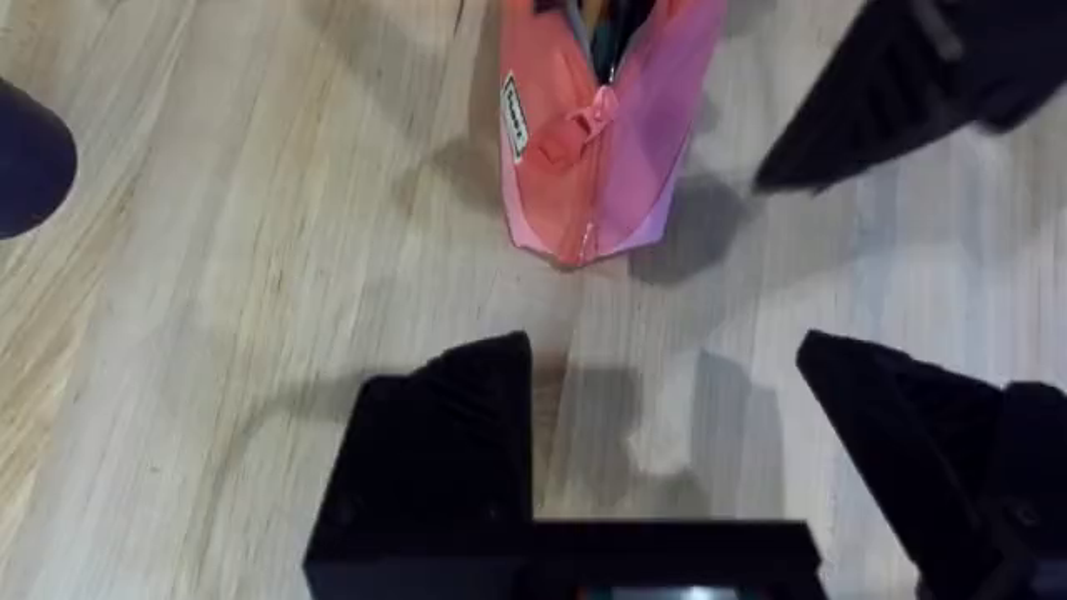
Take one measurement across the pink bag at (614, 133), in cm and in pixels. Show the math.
Actual span ≈ 8.8 cm
Edge pixels: (500, 133), (687, 133)
Apparent span = 687 - 500 = 187 px
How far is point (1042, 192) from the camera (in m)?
0.332
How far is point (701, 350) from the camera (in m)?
0.304
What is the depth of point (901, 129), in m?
0.152
